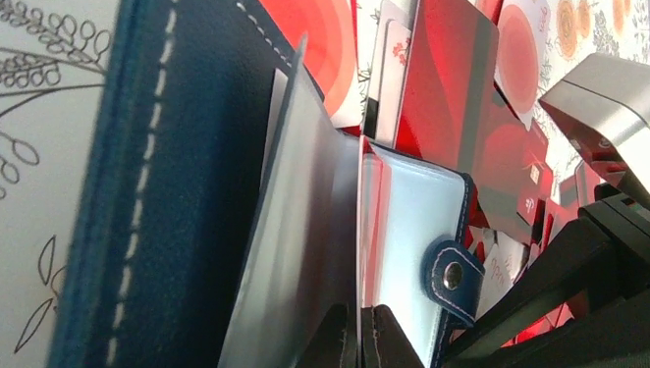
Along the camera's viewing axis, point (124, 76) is 8.4 cm out.
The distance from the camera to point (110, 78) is 8.4 cm.
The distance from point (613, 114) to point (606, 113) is 0.2 cm.
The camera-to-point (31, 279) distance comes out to 7.8 cm.
